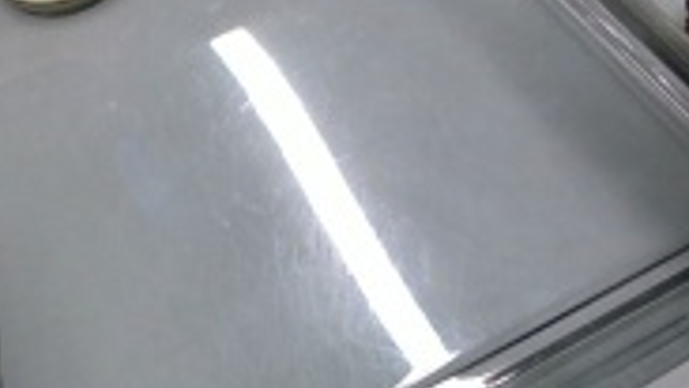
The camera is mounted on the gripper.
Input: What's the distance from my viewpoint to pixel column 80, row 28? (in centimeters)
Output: 19.0 centimeters
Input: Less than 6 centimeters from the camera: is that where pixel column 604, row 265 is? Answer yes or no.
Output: no
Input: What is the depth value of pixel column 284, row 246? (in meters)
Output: 0.154 meters
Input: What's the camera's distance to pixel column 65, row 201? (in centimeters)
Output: 16.4 centimeters
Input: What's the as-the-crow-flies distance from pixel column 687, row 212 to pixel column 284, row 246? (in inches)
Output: 2.9 inches
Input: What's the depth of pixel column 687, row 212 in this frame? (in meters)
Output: 0.150 meters
